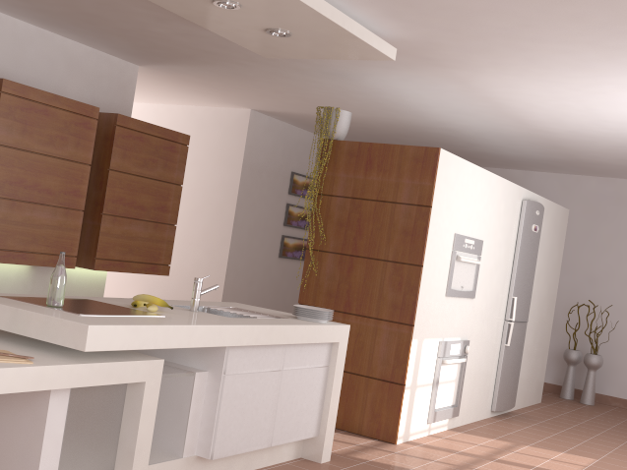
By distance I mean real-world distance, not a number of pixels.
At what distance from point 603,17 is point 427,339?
265 cm

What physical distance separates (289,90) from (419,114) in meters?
1.16

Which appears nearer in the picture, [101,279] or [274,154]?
[101,279]

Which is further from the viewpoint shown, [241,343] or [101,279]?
[101,279]

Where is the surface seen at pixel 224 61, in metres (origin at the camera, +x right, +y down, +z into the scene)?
(-0.66, -1.30, 6.52)

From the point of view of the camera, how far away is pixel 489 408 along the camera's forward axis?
751 centimetres

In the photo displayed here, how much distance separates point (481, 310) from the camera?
23.0 ft

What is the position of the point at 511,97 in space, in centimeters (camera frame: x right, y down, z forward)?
(142, -99, 634)

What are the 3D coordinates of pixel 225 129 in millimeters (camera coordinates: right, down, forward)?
(-889, -1073, 8829)

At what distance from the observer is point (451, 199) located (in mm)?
6135

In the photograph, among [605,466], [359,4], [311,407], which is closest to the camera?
[359,4]

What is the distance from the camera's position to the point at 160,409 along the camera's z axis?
386cm

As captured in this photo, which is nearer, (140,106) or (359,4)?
(359,4)

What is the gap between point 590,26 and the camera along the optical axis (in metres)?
4.35

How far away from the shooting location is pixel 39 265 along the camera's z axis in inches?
239

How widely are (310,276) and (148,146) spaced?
1.76m

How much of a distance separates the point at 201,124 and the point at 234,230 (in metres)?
1.19

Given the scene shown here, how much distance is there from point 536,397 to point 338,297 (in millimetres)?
3631

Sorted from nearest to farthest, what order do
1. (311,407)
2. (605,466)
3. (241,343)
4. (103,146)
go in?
(241,343) → (311,407) → (605,466) → (103,146)

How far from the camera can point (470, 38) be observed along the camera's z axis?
4.91 m

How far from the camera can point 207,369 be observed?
4147 mm

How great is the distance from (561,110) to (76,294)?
401 centimetres

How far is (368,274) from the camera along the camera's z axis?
601 centimetres
